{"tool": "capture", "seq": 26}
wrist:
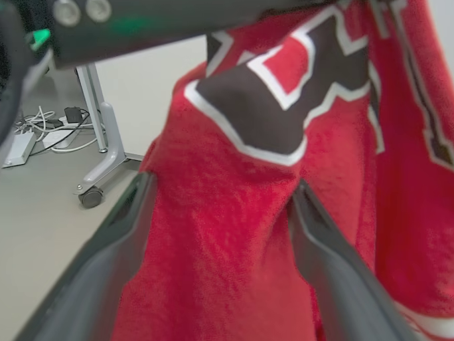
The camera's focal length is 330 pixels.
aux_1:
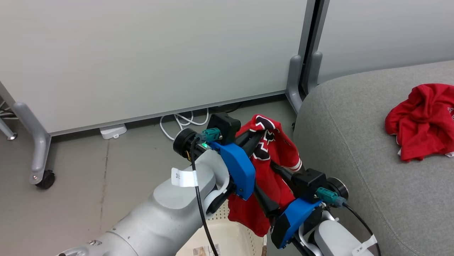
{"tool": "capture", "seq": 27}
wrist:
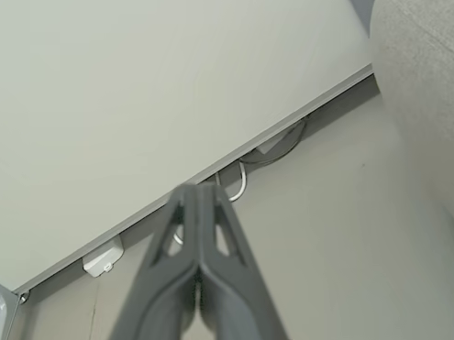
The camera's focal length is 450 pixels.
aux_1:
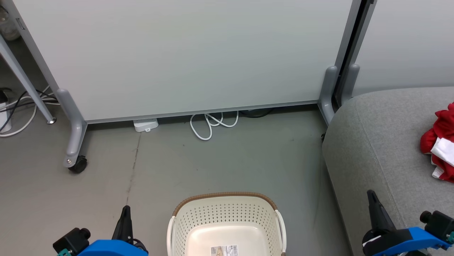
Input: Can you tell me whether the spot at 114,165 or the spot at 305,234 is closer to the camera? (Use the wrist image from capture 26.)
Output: In the depth comparison of the spot at 114,165 and the spot at 305,234, the closer one is the spot at 305,234.
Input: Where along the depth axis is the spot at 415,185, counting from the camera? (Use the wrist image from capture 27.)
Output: The distance from the camera to the spot at 415,185 is 67.5 centimetres.
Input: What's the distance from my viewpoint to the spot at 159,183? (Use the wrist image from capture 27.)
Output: The depth of the spot at 159,183 is 87.9 centimetres.
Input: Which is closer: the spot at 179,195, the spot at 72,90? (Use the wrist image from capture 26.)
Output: The nearer to the camera, of the spot at 179,195 and the spot at 72,90, is the spot at 179,195.
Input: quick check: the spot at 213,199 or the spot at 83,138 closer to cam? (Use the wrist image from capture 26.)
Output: Looking at the spot at 213,199 and the spot at 83,138, the camera sits closer to the spot at 213,199.
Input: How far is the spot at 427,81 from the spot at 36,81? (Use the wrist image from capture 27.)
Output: Measured in 3D, the distance from the spot at 427,81 to the spot at 36,81 is 60.6 centimetres.
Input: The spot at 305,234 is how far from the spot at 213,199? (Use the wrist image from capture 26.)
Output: The straight-line distance between the spot at 213,199 and the spot at 305,234 is 3.5 centimetres.
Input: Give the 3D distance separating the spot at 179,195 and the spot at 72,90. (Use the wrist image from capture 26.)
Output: The spot at 72,90 lies at a distance from the spot at 179,195 of about 181.0 centimetres.
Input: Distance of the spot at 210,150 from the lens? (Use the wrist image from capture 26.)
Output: From the lens, the spot at 210,150 is about 10.2 centimetres away.
